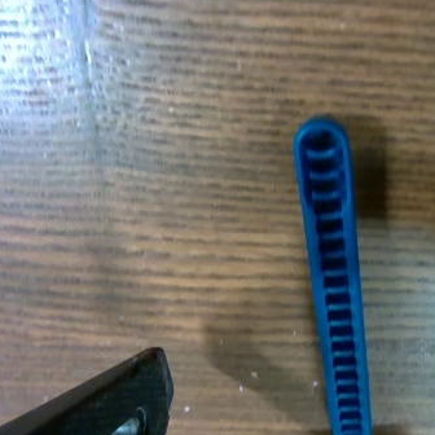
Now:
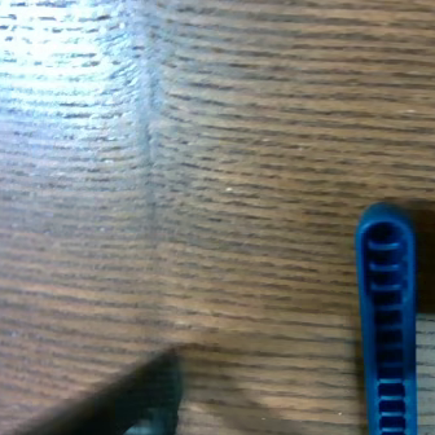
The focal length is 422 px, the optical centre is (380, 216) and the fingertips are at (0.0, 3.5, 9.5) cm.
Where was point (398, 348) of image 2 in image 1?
[341, 257]
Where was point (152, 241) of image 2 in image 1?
[97, 166]
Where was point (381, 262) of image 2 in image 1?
[319, 170]
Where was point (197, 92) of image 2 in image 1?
[131, 9]
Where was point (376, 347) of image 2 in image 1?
[320, 256]
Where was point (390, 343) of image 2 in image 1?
[333, 252]
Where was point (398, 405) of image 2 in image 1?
[345, 312]
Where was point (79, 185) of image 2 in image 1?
[17, 109]
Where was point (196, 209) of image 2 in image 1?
[139, 131]
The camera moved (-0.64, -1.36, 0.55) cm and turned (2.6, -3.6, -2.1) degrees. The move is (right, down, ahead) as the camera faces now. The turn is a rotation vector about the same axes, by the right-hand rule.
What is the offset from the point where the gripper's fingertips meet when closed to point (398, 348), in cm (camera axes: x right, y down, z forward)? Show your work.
In image 1: (341, 257)
Lens distortion: small
With the camera's turn undone = (341, 257) rotated by (-2.6, 3.6, 2.1) degrees = (366, 275)
Shift in y = 275 - 348 = -73 px
Pixels from centre = 275 - 216 = 59 px
Depth = (focal length * move down - pixels from centre * move ahead) / shift = (422 * (-1.36) - 59 * 0.55) / (-73) = (-573.92 - 32.45) / (-73) = -606.37 / (-73) = 8.3 cm
Right of the camera = (x - centre x) * depth / focal length = (398 - 380) * 8.3 / 422 = 0.4 cm
Down from the camera = (y - centre y) * depth / focal length = (348 - 216) * 8.3 / 422 = 2.6 cm
Offset = (right, down, depth) - fingertips = (0.4, 2.6, 8.3) - (0.0, 3.5, 9.5) = (0.4, -0.9, -1.2) cm
Between the fingers? maybe
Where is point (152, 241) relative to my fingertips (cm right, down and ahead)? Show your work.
In image 1: (97, 166)
Lens distortion: small
With the camera's turn undone = (97, 166) rotated by (-2.6, 3.6, 2.1) degrees = (137, 177)
Shift in y = 177 - 241 = -64 px
Pixels from centre = 177 - 216 = -39 px
Depth = (focal length * move down - pixels from centre * move ahead) / shift = (422 * (-1.36) - (-39) * 0.55) / (-64) = (-573.92 - (-21.45)) / (-64) = -552.47 / (-64) = 8.6 cm
Right of the camera = (x - centre x) * depth / focal length = (152 - 380) * 8.6 / 422 = -4.6 cm
Down from the camera = (y - centre y) * depth / focal length = (241 - 216) * 8.6 / 422 = 0.5 cm
Offset = (right, down, depth) - fingertips = (-4.6, 0.5, 8.6) - (0.0, 3.5, 9.5) = (-4.6, -3.0, -0.9) cm
Between the fingers? no
